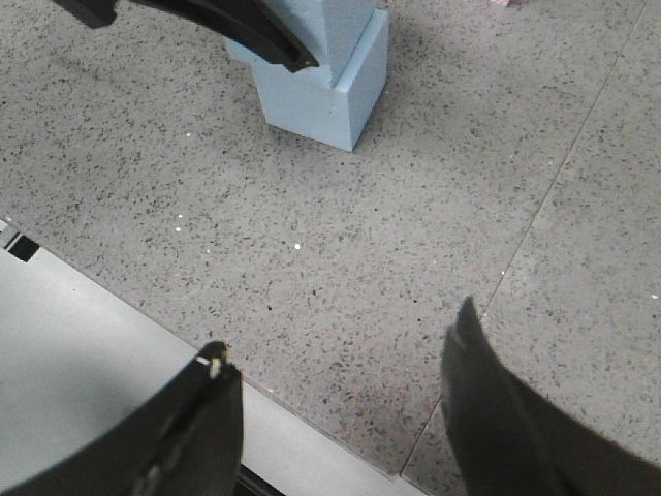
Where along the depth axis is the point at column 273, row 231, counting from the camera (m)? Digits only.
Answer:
0.303
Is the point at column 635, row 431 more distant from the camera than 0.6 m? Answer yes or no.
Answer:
no
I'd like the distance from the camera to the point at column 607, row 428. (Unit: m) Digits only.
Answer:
0.252
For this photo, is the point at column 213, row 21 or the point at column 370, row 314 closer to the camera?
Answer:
point at column 213, row 21
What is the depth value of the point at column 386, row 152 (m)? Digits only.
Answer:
0.320
